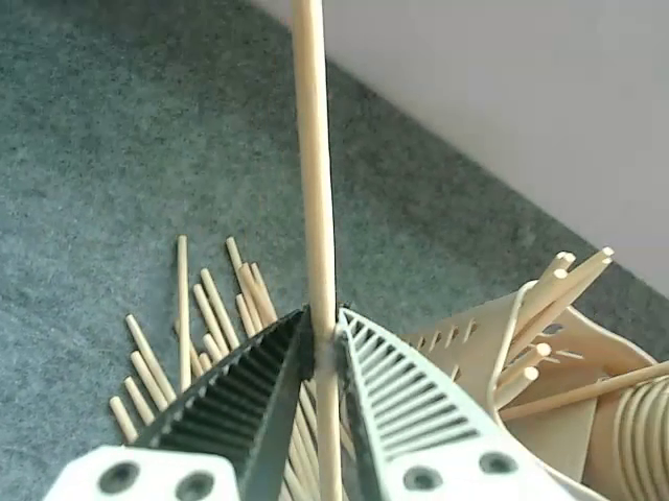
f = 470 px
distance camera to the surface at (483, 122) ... 419 mm
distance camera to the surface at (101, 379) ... 274 mm
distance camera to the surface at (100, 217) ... 303 mm
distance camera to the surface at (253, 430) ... 86 mm
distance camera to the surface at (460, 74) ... 391 mm
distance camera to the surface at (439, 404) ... 89 mm
